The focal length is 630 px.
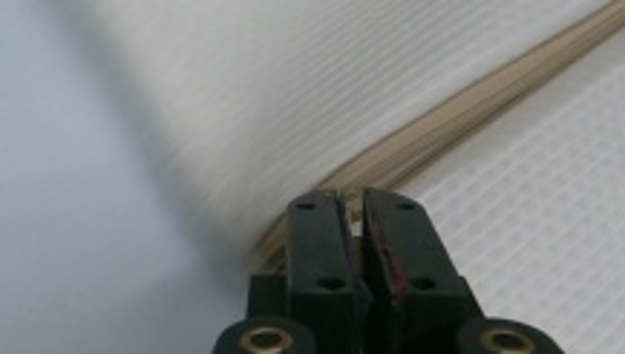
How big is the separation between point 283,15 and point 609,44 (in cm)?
8.5

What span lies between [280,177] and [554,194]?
0.200 ft

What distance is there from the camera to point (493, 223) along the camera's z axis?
0.129 m

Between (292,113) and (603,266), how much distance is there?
0.072 meters

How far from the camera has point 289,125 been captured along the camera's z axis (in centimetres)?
13.0

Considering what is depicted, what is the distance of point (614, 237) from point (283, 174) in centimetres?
7.3

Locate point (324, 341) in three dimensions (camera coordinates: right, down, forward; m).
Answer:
(0.001, 0.020, 0.077)

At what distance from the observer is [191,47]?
0.474 feet

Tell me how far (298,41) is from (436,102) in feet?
0.126

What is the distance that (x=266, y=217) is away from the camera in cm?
11.3

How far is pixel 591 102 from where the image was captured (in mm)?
156

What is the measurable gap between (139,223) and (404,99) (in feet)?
0.200

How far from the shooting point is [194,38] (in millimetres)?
147

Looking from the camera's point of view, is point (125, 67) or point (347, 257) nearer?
point (347, 257)

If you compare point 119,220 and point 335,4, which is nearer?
point 119,220

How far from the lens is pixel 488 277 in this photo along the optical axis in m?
0.123

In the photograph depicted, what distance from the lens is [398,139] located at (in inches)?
5.03

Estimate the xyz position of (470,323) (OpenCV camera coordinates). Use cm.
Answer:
(1.8, 1.7, 7.3)

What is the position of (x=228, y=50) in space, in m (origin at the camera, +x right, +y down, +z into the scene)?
(-0.020, -0.030, 0.147)

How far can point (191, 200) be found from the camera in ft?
0.377

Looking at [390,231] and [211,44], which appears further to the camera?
[211,44]
